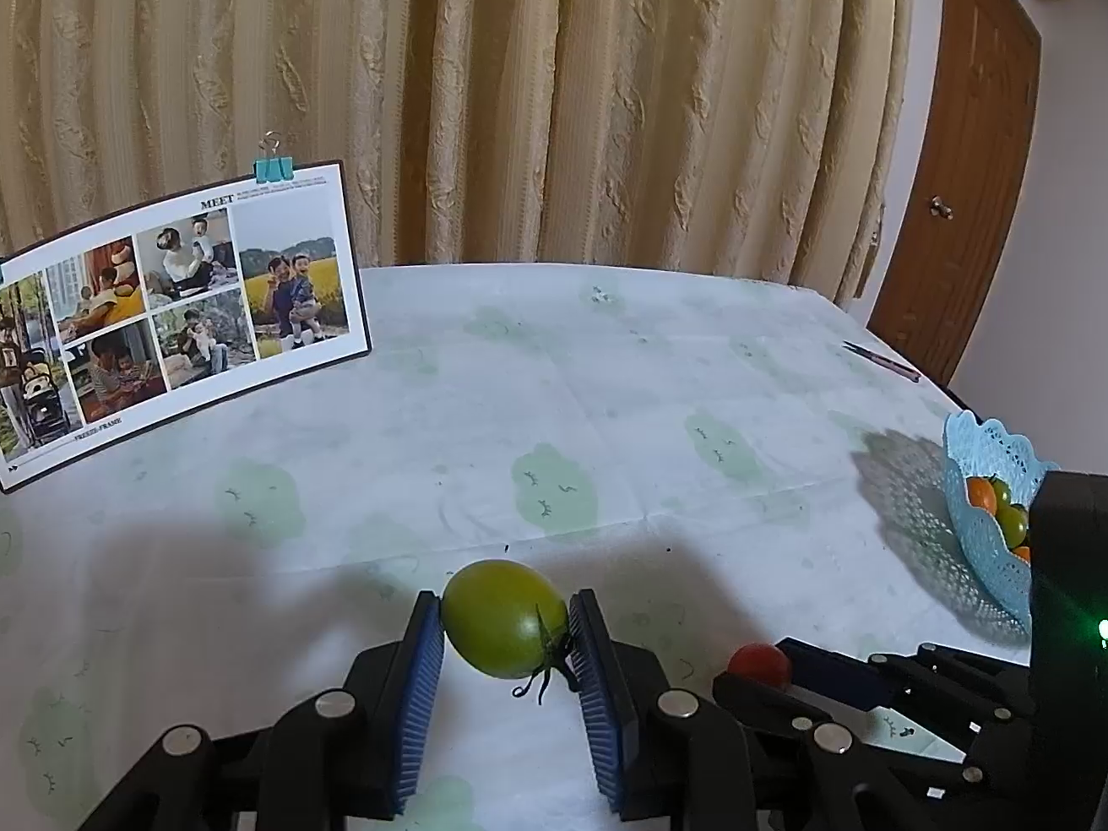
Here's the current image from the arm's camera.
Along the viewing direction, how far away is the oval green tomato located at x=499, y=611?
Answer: Close to 10.8 centimetres.
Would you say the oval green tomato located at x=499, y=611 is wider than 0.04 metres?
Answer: no
